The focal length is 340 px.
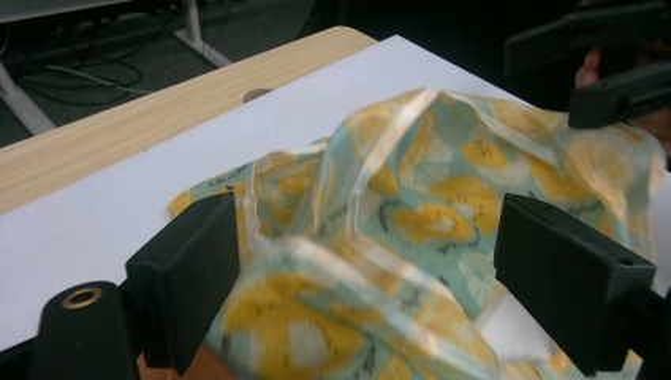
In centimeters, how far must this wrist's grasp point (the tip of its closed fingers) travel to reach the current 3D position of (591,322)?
6.5

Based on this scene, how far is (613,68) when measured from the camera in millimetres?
218

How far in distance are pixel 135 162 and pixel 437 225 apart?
254 mm

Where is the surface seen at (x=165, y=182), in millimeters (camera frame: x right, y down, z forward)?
(-141, -6, 284)

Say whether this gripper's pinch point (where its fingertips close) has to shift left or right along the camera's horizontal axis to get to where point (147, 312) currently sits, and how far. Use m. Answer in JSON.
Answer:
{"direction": "left", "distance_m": 0.044}

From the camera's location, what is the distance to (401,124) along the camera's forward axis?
15.5 cm

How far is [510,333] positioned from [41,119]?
1663 millimetres

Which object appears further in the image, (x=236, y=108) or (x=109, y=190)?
(x=236, y=108)

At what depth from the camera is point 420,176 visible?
8.59 inches

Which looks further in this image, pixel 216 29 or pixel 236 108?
pixel 216 29

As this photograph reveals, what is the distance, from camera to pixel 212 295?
8.0cm

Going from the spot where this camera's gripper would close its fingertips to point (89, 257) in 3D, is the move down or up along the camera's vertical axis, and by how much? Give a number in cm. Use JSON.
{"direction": "down", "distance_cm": 3.8}

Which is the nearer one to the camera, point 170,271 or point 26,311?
point 170,271

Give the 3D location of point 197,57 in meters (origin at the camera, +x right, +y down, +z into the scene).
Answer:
(-0.691, -0.660, 1.704)

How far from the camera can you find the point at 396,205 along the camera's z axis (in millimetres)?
181

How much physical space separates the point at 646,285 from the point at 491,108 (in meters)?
0.162

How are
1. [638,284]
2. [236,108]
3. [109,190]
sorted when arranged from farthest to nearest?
[236,108] → [109,190] → [638,284]

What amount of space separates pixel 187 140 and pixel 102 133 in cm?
9.1

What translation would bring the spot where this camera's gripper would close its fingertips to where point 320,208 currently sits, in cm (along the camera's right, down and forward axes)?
(-1.6, 0.0, 3.8)

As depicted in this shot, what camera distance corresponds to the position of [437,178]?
0.728ft

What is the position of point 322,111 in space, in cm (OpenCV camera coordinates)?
(-1.5, -8.5, 37.3)

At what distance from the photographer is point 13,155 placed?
0.971 feet

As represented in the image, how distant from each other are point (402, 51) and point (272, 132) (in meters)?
0.255

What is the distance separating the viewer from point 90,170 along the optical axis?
0.297 m

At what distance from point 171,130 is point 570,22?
34.6 cm

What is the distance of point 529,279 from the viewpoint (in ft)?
0.270

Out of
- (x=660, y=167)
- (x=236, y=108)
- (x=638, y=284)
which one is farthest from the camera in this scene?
(x=236, y=108)
